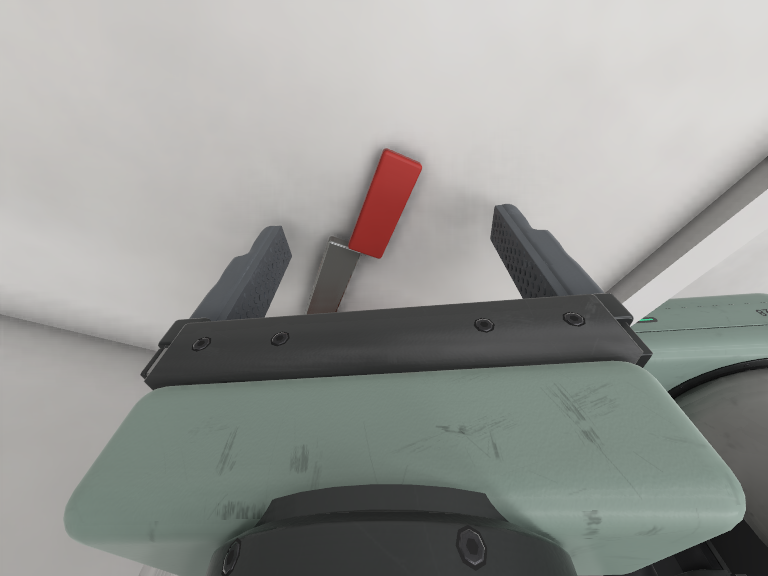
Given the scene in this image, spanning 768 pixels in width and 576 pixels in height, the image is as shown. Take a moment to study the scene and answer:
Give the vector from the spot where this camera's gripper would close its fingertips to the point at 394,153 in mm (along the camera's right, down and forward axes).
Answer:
(3, -37, -12)

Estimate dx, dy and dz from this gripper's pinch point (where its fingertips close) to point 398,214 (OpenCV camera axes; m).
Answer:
(0.006, -0.011, 0.006)

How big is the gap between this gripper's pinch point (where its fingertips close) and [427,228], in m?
0.034

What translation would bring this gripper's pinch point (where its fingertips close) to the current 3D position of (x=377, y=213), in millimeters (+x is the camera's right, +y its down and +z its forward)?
(-5, -11, 5)

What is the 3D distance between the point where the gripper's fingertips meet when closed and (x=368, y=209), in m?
0.017

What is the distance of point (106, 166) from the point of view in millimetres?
160

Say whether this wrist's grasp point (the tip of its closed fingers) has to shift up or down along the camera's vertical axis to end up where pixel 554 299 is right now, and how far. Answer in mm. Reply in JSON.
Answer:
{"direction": "down", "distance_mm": 33}

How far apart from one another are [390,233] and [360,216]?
2.0 centimetres

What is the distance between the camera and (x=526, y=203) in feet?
0.565

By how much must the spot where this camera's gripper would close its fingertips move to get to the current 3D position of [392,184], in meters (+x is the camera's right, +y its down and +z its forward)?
(0.003, -0.024, -0.004)

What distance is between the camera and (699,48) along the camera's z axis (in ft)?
0.420

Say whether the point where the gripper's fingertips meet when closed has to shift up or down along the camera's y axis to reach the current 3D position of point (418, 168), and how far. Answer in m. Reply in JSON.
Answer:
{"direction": "up", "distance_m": 0.031}

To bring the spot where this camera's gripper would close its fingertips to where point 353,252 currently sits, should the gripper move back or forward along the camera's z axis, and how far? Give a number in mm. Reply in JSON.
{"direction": "forward", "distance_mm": 23}

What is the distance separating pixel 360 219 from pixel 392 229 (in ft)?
0.063

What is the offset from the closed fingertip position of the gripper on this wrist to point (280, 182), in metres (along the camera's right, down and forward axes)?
(-0.059, -0.028, 0.004)

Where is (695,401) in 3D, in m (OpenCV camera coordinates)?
(0.342, 0.125, 0.326)

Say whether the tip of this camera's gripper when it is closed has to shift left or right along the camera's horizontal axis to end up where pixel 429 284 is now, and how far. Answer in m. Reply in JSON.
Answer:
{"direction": "right", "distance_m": 0.030}

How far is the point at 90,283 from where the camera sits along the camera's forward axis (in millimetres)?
211

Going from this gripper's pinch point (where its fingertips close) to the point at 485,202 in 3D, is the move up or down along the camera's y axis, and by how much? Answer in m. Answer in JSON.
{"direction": "up", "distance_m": 0.019}

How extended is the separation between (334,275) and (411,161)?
85mm
